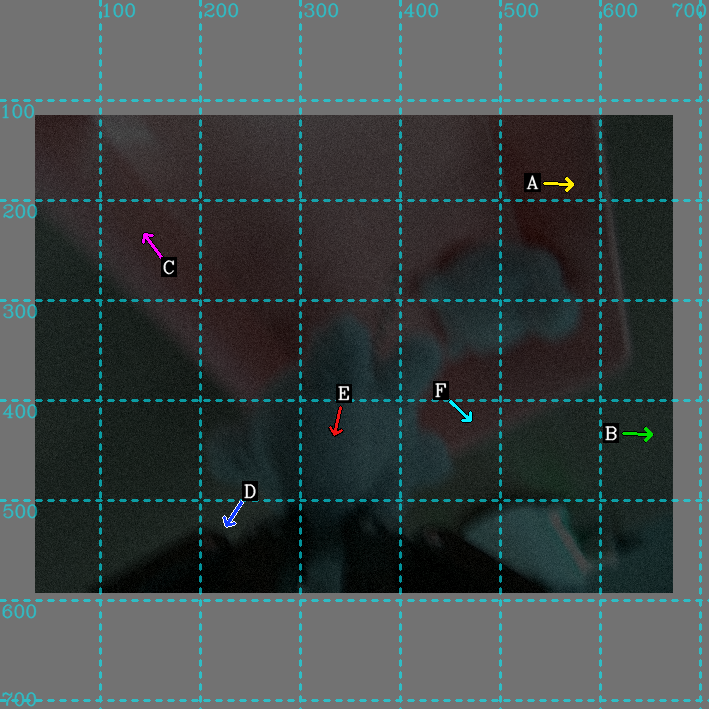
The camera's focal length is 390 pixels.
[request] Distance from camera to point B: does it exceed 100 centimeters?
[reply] nope
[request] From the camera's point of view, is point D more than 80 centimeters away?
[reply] nope
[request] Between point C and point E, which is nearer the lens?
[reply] point E
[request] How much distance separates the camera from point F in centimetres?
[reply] 30.8
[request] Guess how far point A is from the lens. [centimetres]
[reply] 22.2
